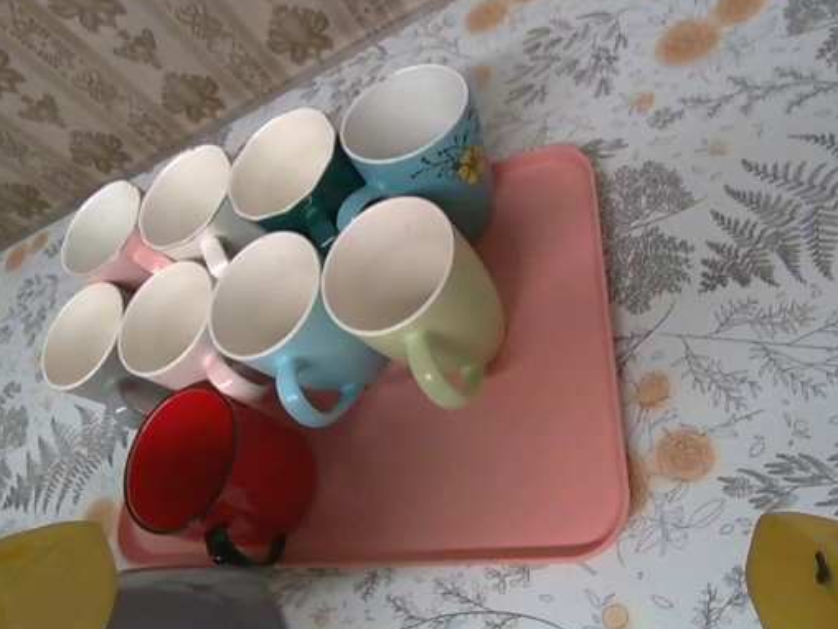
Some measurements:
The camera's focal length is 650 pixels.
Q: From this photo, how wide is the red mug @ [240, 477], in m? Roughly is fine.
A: ~0.08 m
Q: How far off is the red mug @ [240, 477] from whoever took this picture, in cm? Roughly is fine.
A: ~36 cm
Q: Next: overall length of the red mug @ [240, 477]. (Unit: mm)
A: ~117 mm
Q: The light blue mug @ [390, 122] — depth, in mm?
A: ~413 mm
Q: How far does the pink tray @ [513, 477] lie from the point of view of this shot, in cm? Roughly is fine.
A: ~37 cm
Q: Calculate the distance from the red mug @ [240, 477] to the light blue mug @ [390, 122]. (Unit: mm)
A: ~234 mm
